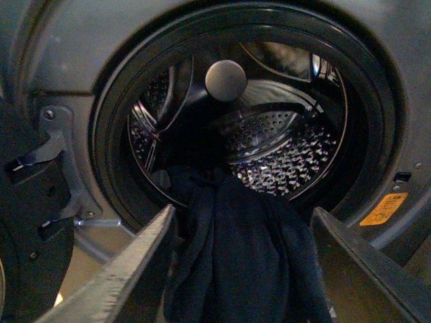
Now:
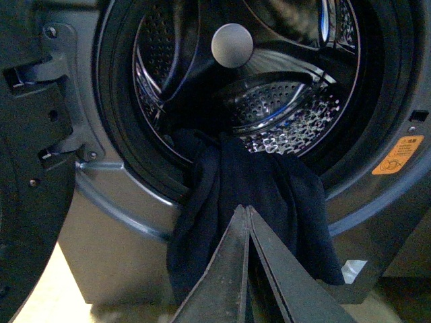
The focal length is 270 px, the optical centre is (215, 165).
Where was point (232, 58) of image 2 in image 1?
[226, 93]
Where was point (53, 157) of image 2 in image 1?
[52, 224]
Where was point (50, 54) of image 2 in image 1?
[48, 133]
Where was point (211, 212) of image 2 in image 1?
[205, 263]
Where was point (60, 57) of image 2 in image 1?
[57, 136]
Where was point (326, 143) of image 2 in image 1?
[316, 191]
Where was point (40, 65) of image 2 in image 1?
[39, 148]
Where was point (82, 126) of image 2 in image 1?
[80, 190]
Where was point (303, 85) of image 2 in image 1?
[296, 113]
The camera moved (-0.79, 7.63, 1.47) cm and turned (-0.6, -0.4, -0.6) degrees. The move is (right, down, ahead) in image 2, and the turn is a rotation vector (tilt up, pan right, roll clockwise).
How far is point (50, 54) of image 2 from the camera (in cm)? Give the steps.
In image 1: (48, 133)
Lens distortion: small
Without the rotation = (48, 133) rotated by (0.6, 0.4, 0.6) degrees = (51, 129)
Parallax in y = 129 - 54 = 75 px
Pixels from centre = 129 - 165 = -36 px
Depth = (focal length · move down - pixels from centre · move ahead) / parallax = (270 · 7.63 - (-36) · 1.47) / 75 = (2060.1 - (-52.92)) / 75 = 2113.02 / 75 = 28.2 cm
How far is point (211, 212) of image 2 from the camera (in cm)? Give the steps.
In image 1: (205, 263)
Lens distortion: small
Without the rotation = (205, 263) rotated by (0.6, 0.4, 0.6) degrees = (206, 260)
Parallax in y = 260 - 212 = 48 px
Pixels from centre = 260 - 165 = 95 px
Depth = (focal length · move down - pixels from centre · move ahead) / parallax = (270 · 7.63 - 95 · 1.47) / 48 = (2060.1 - 139.65) / 48 = 1920.45 / 48 = 40.0 cm
